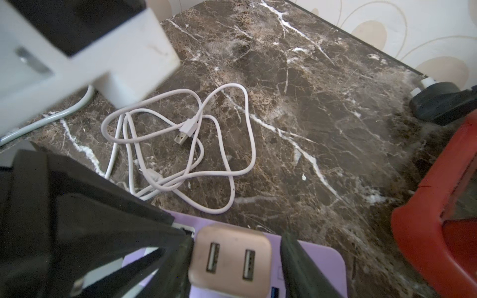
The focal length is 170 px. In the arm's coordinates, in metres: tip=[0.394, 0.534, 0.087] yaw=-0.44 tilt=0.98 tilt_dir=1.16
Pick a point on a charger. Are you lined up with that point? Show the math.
Charger: at (230, 260)
Where the gripper would land, going straight down: (238, 242)
Gap right in the picture ≈ -0.004 m
Gap up in the picture ≈ -0.008 m
Picture right, in the arm's axes = (cos(yaw), sin(yaw)) = (cos(-0.44), sin(-0.44)) = (0.905, -0.426)
Picture up, in the arm's axes = (-sin(yaw), cos(yaw)) = (0.426, 0.905)
Move = gap right × picture right + gap up × picture up = -0.004 × (0.905, -0.426) + (-0.008) × (0.426, 0.905) = (-0.007, -0.006) m
New position = tip + move = (0.394, 0.534) + (-0.007, -0.006) = (0.387, 0.528) m
Length of the move = √((-0.007)² + (-0.006)²) = 0.009 m
Lined up (within 0.02 m)? 0.009 < 0.02, so yes
